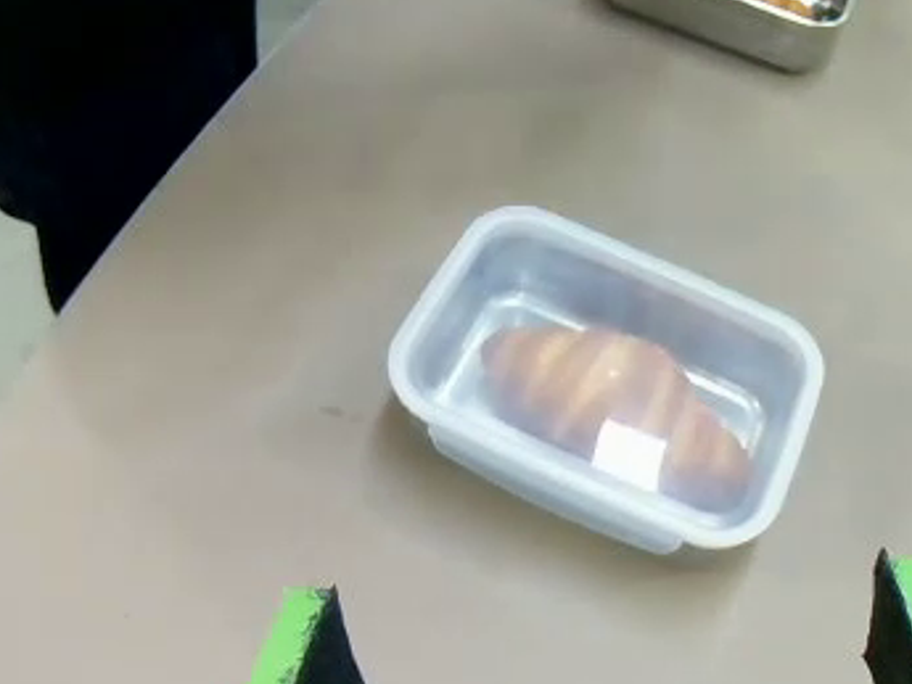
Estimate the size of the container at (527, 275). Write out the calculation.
True span ≈ 20.0 cm
Edges: (416, 303), (794, 467)
Span in the image = √((794 - 416)² + (467 - 303)²) = 412 px
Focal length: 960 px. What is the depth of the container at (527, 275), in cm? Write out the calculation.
Distance from the camera = focal length × true span / span in the image = 960 × 20.0 / 412 = 46.6 cm
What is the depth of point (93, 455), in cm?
43.8
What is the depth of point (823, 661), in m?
0.439
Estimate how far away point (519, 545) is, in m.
0.452
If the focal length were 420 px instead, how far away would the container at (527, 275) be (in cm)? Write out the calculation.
Distance from the camera = focal length × true span / span in the image = 420 × 20.0 / 412 = 20.4 cm
